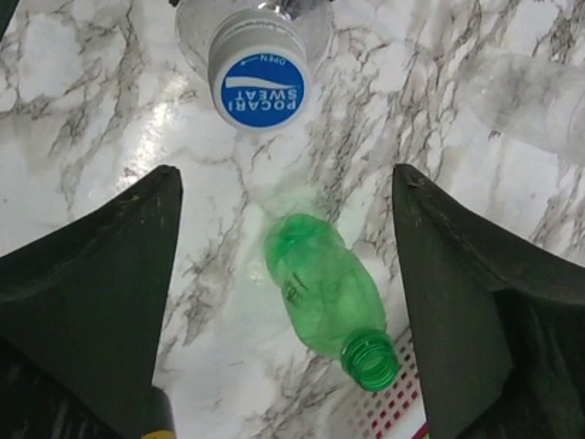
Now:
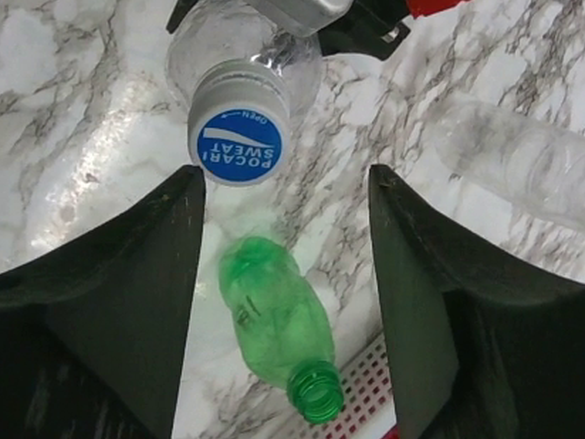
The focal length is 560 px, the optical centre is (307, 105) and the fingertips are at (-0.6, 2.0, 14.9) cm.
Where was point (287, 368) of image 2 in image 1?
[340, 340]
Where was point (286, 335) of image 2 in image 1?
[336, 308]
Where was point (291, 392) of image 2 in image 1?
[345, 362]
